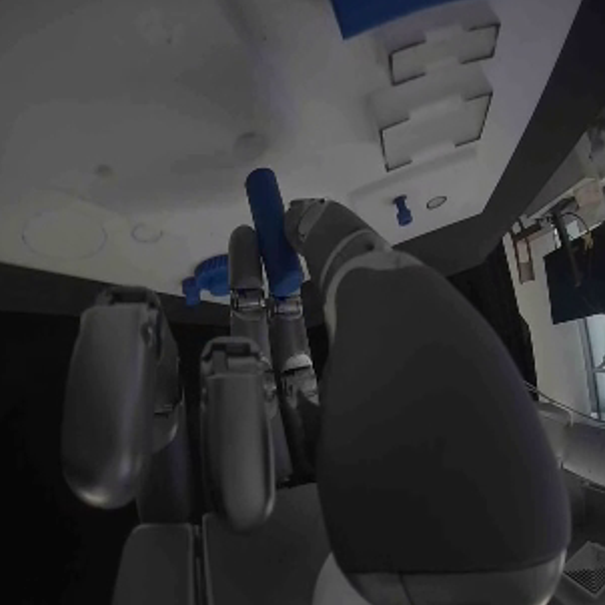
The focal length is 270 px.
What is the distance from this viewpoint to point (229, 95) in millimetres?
101

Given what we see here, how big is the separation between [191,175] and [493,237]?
530mm

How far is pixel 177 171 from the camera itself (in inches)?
5.14

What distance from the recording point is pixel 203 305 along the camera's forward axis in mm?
376

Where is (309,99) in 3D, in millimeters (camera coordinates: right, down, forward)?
(1, -82, 123)

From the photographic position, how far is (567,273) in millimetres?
962

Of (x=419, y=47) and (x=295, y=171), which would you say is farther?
(x=295, y=171)

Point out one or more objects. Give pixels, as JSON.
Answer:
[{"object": "small blue peg", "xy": [265, 219]}]

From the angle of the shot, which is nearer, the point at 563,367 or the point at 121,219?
the point at 121,219

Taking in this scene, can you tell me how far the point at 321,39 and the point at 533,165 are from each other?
271mm

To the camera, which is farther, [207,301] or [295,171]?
[207,301]

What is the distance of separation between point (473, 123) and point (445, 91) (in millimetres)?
31

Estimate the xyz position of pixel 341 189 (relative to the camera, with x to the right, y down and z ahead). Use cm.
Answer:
(2.9, -7.1, 20.3)

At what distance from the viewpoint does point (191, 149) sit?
0.12 m

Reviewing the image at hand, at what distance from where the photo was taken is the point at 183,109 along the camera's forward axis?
3.90 inches

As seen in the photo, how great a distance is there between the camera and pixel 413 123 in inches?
4.93

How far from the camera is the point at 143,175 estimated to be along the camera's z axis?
0.401ft
